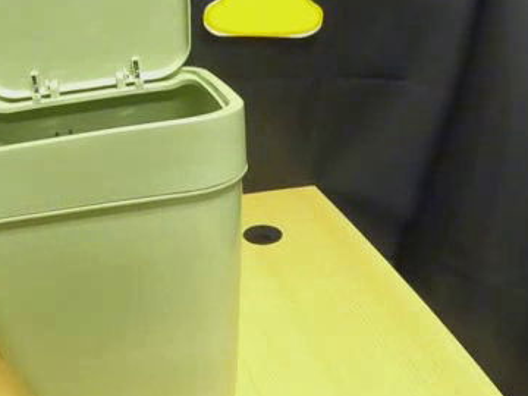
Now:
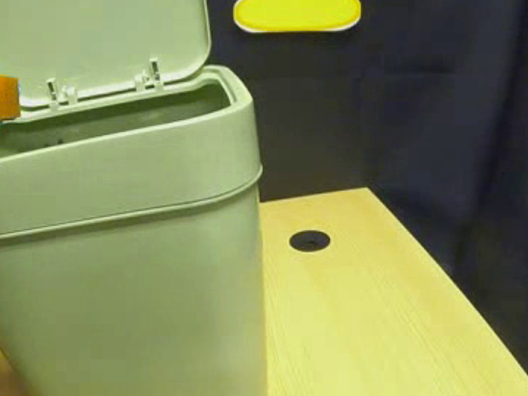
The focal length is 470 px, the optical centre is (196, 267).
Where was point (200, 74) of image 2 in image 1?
[178, 74]
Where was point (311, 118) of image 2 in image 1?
[267, 118]
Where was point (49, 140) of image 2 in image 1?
[33, 130]
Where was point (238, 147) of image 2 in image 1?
[229, 143]
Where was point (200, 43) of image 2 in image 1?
[180, 44]
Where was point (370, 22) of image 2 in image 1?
[330, 31]
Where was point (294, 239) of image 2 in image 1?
[247, 233]
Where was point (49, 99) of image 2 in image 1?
[31, 91]
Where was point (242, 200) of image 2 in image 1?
[227, 193]
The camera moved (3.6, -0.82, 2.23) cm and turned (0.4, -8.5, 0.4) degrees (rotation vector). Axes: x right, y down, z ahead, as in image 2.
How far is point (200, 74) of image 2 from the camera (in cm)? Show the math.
In image 1: (178, 74)
Lens distortion: too large to triangulate
Depth by eye: about 35.5 cm
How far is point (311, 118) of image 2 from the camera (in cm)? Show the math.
In image 1: (267, 118)
Lens distortion: too large to triangulate
Depth by eye: about 57.6 cm
